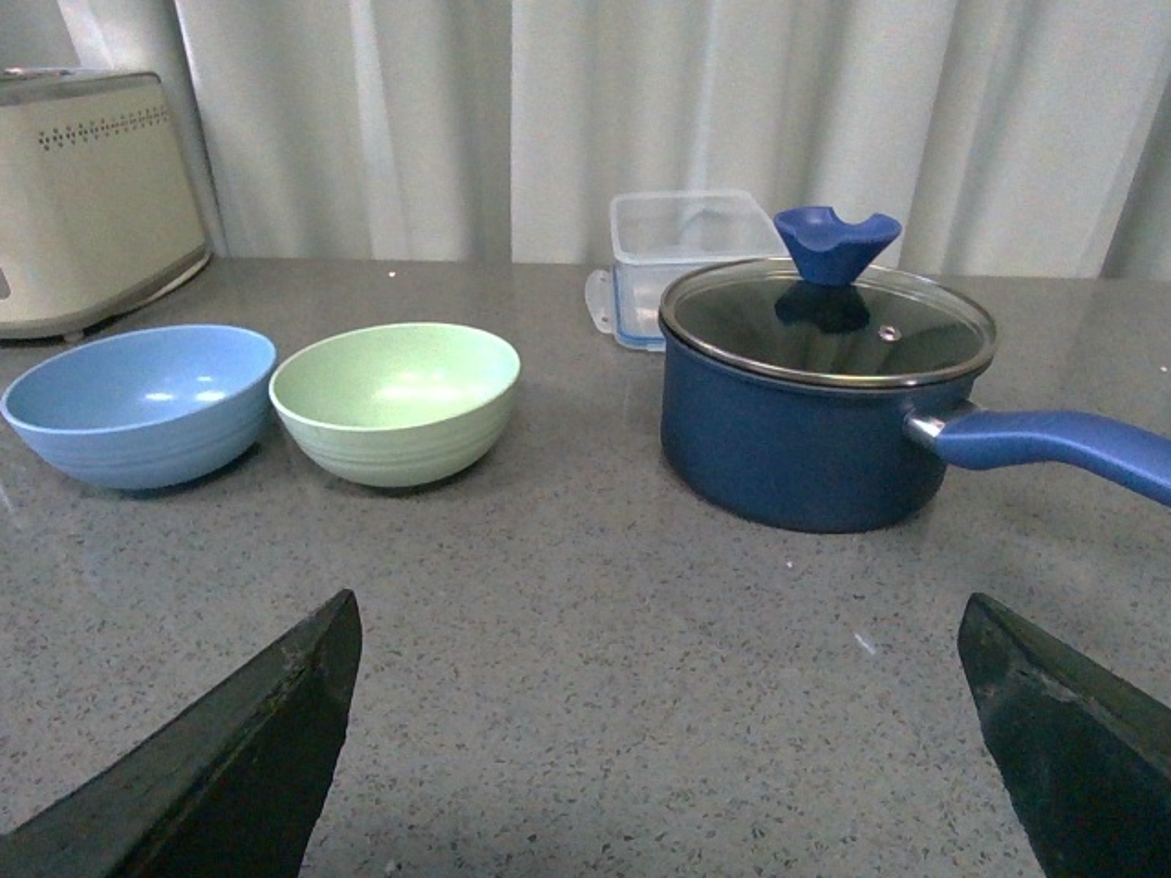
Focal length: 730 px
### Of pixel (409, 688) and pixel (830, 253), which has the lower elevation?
Pixel (409, 688)

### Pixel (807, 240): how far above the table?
~13 cm

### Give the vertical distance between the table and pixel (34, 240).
~8 cm

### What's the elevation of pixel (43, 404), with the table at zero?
~4 cm

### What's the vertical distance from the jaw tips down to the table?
~16 cm

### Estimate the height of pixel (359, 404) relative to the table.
~2 cm

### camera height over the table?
~23 cm

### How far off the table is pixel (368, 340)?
~5 cm

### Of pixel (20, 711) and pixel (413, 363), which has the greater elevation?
Pixel (413, 363)

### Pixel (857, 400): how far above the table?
~8 cm

